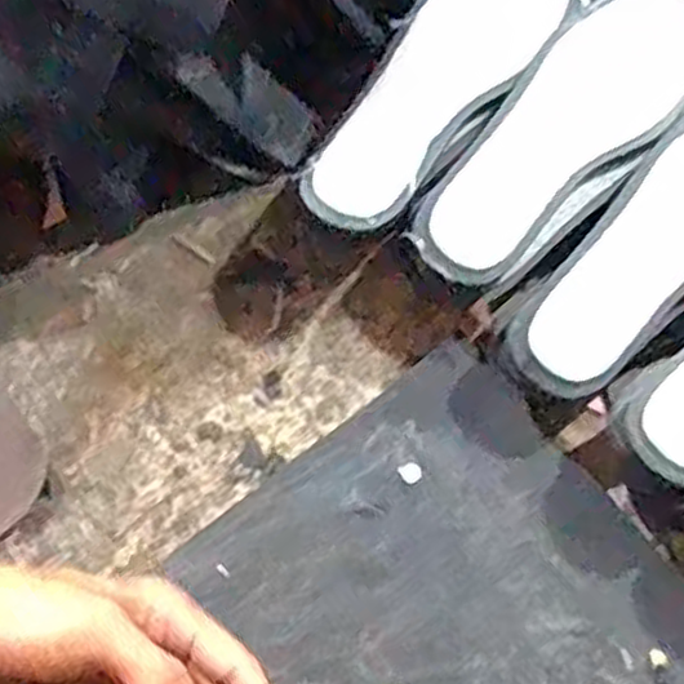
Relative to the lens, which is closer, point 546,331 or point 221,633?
point 221,633

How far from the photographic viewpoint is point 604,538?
555 millimetres

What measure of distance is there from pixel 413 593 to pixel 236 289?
0.229 m

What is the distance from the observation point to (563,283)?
571mm

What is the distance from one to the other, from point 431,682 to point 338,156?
0.320 meters

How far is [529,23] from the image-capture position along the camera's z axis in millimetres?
619

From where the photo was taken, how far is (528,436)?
57.3 centimetres

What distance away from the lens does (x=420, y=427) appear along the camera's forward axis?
0.575m

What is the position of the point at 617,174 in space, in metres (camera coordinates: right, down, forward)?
(0.179, -0.108, 0.601)

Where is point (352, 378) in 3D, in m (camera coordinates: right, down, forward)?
(0.007, 0.024, 0.606)

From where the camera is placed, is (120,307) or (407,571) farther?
(120,307)

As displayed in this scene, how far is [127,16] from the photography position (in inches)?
23.39

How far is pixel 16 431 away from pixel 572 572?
0.351 m

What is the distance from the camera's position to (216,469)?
0.571 m

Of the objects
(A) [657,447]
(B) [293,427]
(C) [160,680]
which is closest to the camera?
(C) [160,680]

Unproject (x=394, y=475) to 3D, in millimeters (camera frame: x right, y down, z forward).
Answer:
(32, 82, 564)

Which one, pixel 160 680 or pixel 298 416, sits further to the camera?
pixel 298 416

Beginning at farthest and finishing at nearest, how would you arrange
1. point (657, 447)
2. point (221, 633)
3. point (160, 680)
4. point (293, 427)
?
point (293, 427) → point (657, 447) → point (221, 633) → point (160, 680)

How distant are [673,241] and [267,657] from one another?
0.353 metres

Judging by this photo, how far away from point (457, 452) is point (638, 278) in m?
0.156

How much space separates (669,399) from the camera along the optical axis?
1.760 ft

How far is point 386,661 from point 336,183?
0.288 m

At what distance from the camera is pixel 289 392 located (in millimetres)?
597
